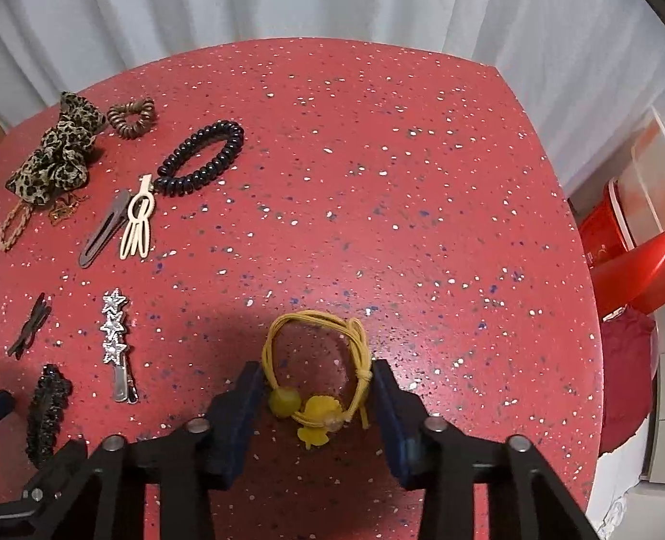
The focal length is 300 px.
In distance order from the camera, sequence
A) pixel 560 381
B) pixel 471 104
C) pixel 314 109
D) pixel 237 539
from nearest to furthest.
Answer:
pixel 237 539 → pixel 560 381 → pixel 314 109 → pixel 471 104

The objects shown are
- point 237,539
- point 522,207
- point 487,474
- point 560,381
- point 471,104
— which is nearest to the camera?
point 487,474

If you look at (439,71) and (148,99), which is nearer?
(148,99)

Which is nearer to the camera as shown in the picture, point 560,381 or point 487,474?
point 487,474

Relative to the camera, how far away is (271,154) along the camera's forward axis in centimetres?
17.3

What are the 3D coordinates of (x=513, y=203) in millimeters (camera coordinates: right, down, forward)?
(124, -48, 173)

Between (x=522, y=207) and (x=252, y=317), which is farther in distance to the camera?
(x=522, y=207)

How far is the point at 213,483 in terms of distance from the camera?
5.8cm

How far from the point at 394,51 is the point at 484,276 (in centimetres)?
25.5

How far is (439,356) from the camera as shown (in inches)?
5.18

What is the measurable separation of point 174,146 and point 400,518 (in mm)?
265

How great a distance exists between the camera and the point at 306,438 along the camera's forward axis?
0.351 feet

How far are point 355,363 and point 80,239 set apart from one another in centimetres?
19.6

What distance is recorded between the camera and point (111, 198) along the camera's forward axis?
0.524ft

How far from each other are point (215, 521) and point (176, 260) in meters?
0.14

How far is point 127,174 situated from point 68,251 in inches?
2.75

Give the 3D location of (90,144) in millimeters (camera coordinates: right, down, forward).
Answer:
(-185, -105, 156)

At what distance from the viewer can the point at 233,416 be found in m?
0.08

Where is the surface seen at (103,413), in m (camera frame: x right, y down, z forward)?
(-0.122, 0.075, 0.108)

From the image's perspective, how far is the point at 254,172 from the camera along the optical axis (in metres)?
0.17

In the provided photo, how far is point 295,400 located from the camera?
0.11 metres

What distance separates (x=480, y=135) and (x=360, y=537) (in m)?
0.27

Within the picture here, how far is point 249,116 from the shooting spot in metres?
0.19
